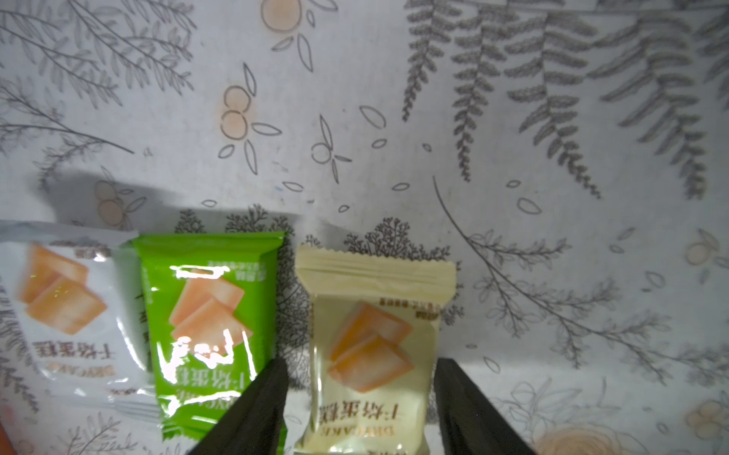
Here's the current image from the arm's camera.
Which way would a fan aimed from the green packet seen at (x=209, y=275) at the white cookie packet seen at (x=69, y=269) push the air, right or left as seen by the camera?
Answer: left
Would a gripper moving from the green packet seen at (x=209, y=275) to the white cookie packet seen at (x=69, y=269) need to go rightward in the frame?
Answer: no
